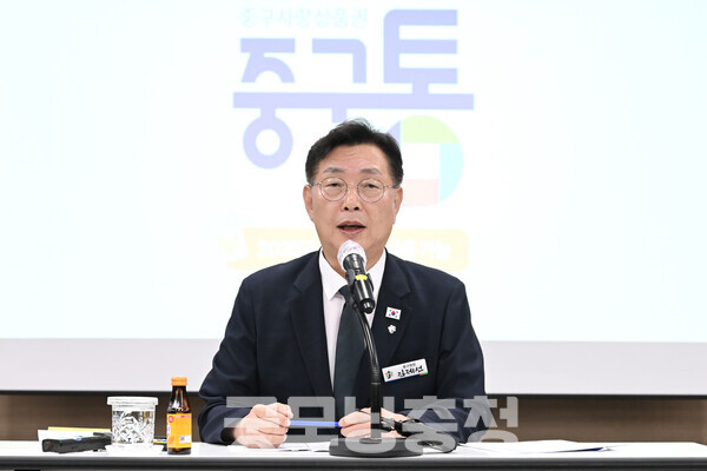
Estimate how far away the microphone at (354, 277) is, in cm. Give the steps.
Edge pixels: (346, 241), (370, 314)
Physical size across the line of sight ≈ 13.4 cm
Size in pixels = sqrt((370 - 346)^2 + (314 - 241)^2) = 77 px
Focal length ≈ 1140 px
Depth = focal length * physical size / size in pixels = 1140 * 13.4 / 77 = 198.4 cm
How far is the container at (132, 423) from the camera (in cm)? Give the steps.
Edge pixels: (106, 403), (157, 403)
Physical size across the line of sight ≈ 9.2 cm
Size in pixels = 157 - 106 = 51 px
Depth = focal length * physical size / size in pixels = 1140 * 9.2 / 51 = 205.6 cm
